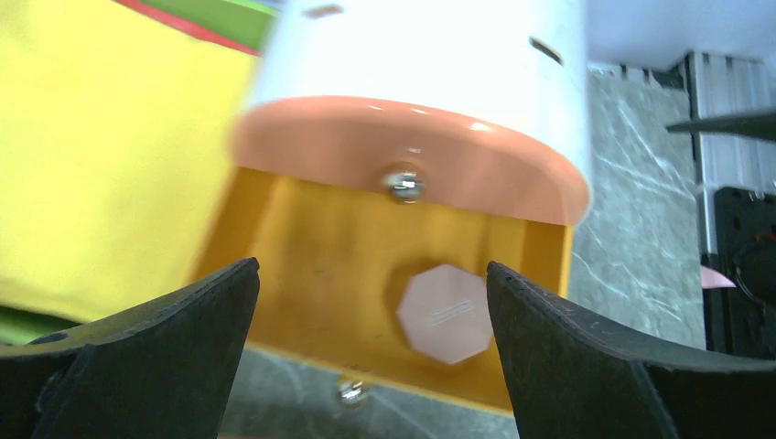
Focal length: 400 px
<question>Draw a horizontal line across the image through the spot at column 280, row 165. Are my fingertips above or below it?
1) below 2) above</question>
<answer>1</answer>
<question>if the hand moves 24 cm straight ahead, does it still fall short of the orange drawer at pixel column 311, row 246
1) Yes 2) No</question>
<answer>2</answer>
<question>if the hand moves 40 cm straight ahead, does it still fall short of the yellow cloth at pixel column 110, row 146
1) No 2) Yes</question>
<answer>1</answer>
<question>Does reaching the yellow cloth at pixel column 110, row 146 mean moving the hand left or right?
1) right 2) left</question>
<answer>2</answer>
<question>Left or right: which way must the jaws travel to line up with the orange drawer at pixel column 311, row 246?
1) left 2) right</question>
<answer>1</answer>
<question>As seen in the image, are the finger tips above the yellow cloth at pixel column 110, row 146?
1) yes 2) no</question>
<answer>2</answer>
